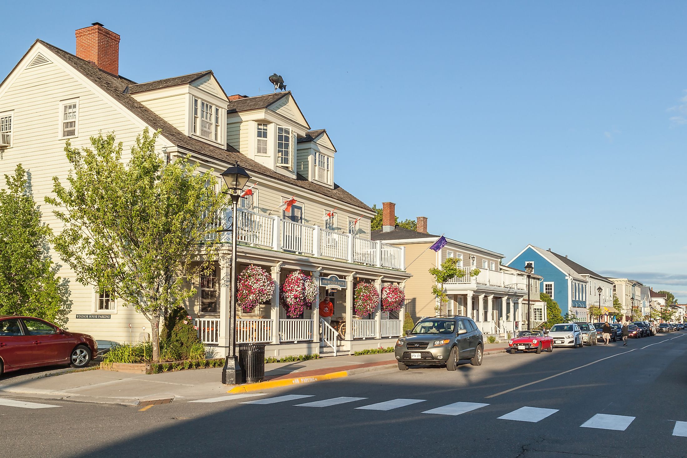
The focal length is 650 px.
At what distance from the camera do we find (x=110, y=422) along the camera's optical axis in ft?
33.0

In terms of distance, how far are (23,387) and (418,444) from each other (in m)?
10.6

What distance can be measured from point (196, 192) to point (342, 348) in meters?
10.6

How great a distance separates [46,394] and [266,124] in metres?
15.7

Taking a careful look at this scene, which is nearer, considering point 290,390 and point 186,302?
point 290,390

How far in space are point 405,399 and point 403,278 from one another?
56.8ft

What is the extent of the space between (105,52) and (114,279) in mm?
12569

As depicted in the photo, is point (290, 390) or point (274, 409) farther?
point (290, 390)

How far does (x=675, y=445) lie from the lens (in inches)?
343

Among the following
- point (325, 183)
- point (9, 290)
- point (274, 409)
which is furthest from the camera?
point (325, 183)

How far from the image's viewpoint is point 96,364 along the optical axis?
1881cm

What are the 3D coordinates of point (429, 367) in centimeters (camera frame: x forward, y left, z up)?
(2186, -291, -468)

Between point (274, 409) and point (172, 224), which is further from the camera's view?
point (172, 224)

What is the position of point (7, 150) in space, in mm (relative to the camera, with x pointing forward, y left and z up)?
(24734, 12850, 2987)

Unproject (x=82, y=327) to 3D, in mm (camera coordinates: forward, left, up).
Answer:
(21969, 8840, -3331)

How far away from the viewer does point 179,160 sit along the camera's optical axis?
60.1 ft

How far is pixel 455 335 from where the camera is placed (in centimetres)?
2067

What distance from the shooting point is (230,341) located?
15734 mm

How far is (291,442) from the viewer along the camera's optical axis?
848cm

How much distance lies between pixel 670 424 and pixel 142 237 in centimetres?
1316

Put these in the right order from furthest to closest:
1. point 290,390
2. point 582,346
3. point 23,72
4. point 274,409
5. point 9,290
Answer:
point 582,346
point 23,72
point 9,290
point 290,390
point 274,409

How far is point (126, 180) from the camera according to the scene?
56.6 ft

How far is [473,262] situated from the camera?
48719mm
